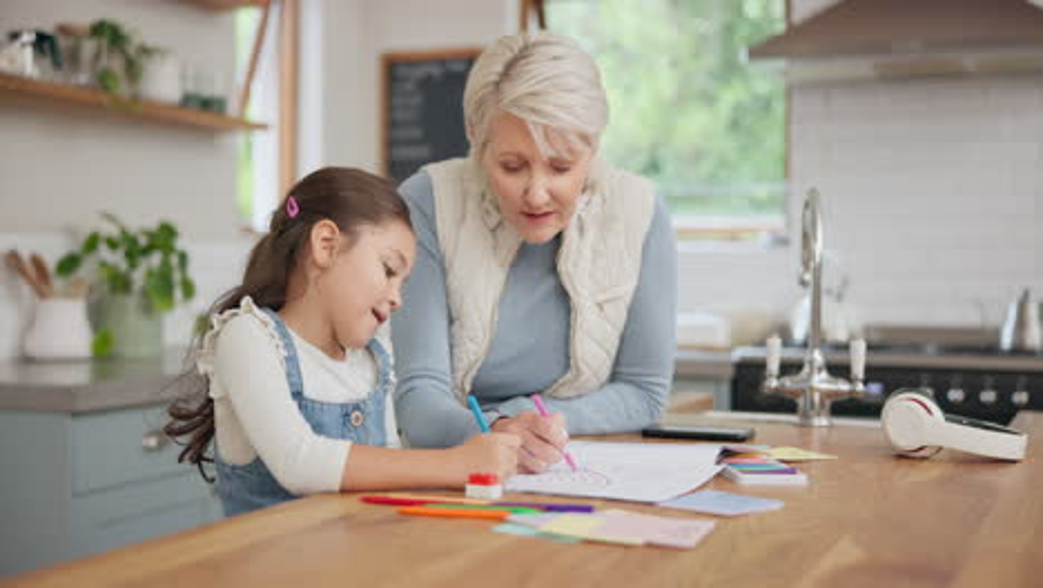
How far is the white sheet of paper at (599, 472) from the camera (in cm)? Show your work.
Edge pixels: (513, 476), (708, 481)
Actual span across the line of sight: about 24.1 cm
Span in pixels = sqrt((708 - 513)^2 + (481 - 476)^2) = 195 px
Focal length: about 1200 px
Distance = focal length * actual span / span in pixels = 1200 * 24.1 / 195 = 148.3 cm
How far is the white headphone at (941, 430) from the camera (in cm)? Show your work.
Edge pixels: (880, 425), (1025, 434)
Actual span across the line of sight: about 20.2 cm
Span in pixels = sqrt((1025 - 880)^2 + (434 - 425)^2) = 145 px
Distance = focal length * actual span / span in pixels = 1200 * 20.2 / 145 = 167.2 cm
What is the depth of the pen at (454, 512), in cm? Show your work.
Edge pixels: (398, 509), (511, 516)
Actual span across the line of sight: about 11.5 cm
Span in pixels = sqrt((511 - 398)^2 + (516 - 509)^2) = 113 px
Distance = focal length * actual span / span in pixels = 1200 * 11.5 / 113 = 122.1 cm
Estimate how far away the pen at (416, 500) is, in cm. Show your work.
Edge pixels: (360, 500), (489, 503)
Actual span across the line of sight: about 13.7 cm
Span in pixels = sqrt((489 - 360)^2 + (503 - 500)^2) = 129 px
Distance = focal length * actual span / span in pixels = 1200 * 13.7 / 129 = 127.4 cm
